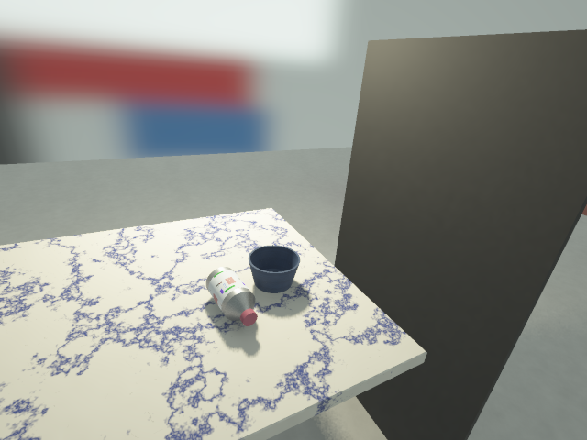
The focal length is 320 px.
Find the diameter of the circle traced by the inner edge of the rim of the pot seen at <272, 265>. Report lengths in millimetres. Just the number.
111
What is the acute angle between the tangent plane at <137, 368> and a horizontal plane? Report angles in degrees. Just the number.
0
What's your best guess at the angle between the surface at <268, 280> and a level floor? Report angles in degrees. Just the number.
77
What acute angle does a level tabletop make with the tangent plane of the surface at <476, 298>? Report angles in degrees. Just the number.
90
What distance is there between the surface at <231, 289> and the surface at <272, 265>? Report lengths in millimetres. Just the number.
188
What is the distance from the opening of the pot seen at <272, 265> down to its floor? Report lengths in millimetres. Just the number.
58
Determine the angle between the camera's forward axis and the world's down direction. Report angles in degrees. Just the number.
65
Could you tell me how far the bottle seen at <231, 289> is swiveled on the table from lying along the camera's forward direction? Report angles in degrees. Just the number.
36
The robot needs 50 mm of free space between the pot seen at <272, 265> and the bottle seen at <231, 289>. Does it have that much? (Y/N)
N
